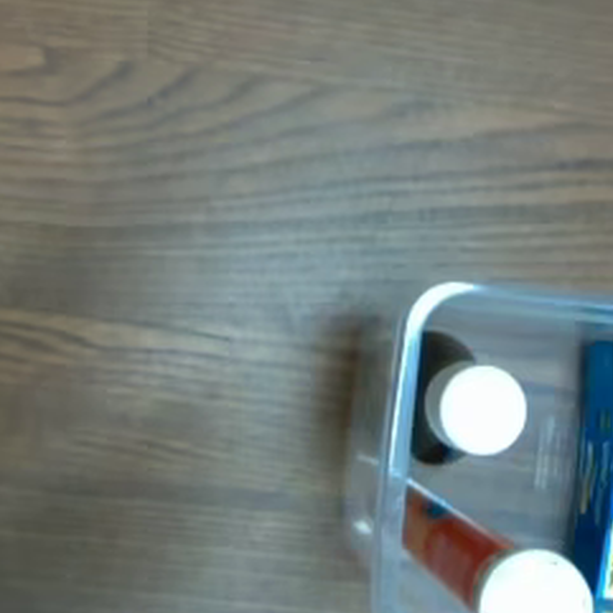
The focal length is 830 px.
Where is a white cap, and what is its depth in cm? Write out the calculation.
Position in the image: (537, 591)
Endpoints: (479, 610), (591, 610)
Span in the image = 591 − 479 = 112 px
Real span ≈ 3.3 cm
Depth = focal length × real span ÷ span in the image = 830 × 3.3 ÷ 112 = 24.5 cm
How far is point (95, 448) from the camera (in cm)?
36.9
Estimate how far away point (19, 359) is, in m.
0.369
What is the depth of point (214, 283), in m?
0.380
